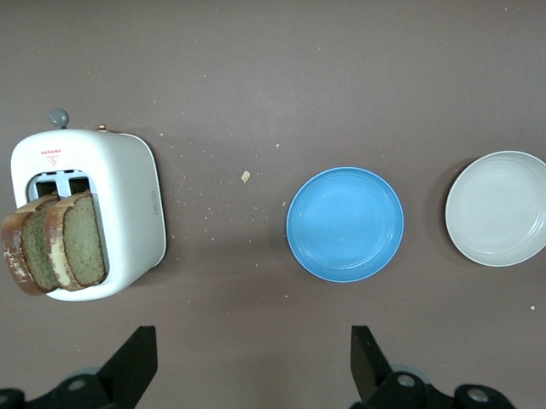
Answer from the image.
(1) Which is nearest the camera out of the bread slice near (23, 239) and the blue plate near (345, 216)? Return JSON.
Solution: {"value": "bread slice"}
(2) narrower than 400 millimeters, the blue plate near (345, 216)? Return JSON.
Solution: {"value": true}
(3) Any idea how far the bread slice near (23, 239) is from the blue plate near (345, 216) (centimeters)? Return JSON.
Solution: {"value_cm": 44.9}
